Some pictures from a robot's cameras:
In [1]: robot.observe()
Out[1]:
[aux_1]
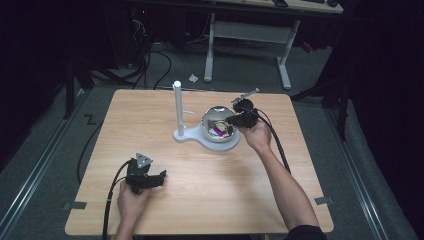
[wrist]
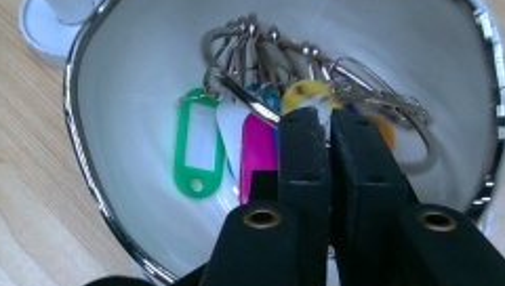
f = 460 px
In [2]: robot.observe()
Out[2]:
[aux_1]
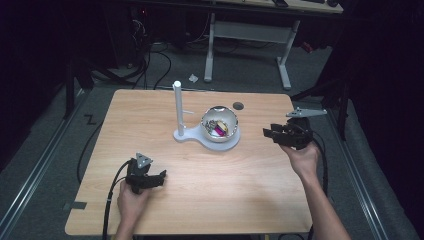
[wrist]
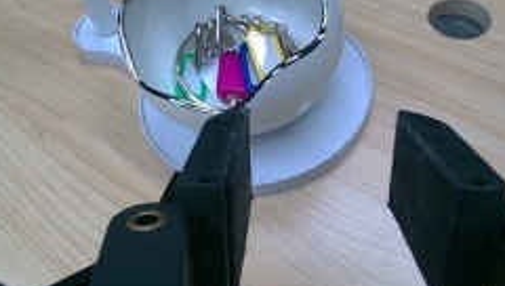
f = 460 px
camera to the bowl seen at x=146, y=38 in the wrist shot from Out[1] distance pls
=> 16.9 centimeters
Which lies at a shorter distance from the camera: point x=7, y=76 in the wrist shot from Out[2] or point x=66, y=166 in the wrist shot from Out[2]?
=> point x=66, y=166 in the wrist shot from Out[2]
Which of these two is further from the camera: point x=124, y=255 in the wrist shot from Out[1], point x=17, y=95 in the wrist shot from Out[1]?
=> point x=17, y=95 in the wrist shot from Out[1]
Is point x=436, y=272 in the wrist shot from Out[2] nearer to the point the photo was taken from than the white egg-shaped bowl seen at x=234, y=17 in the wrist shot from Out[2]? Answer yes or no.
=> yes
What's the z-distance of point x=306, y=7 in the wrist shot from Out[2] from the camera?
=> 30.3 centimeters
